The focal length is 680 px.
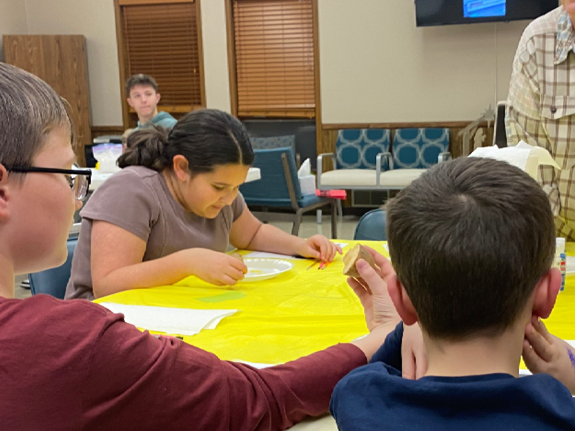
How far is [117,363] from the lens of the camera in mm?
748

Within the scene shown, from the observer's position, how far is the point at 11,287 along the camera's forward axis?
2.80 ft

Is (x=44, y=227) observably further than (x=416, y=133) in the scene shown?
No

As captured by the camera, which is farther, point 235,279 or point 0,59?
point 0,59

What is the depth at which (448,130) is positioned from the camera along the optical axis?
22.0 ft

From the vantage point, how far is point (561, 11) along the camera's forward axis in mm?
1863

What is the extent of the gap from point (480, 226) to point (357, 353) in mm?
357

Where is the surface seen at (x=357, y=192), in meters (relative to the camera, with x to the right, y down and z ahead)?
(0.74, -0.24, 7.14)

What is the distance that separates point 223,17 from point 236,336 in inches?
255

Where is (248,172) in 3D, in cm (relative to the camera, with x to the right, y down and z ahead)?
(-11, -13, 201)

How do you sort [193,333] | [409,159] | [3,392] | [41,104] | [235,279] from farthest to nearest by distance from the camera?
[409,159] > [235,279] > [193,333] > [41,104] > [3,392]

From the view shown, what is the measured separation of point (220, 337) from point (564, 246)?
0.75 metres

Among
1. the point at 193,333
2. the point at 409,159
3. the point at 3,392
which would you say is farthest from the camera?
the point at 409,159

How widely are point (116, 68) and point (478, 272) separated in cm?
744

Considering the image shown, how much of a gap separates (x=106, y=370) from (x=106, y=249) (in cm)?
99

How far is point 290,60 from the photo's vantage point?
23.8ft

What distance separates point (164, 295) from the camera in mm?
1593

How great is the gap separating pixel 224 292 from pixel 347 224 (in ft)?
17.2

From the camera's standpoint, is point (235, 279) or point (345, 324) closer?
point (345, 324)

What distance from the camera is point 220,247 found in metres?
2.01

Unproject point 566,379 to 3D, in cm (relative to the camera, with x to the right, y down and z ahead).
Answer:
(36, 21, 87)

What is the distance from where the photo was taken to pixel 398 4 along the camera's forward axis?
6.75 meters

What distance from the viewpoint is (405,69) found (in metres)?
6.85
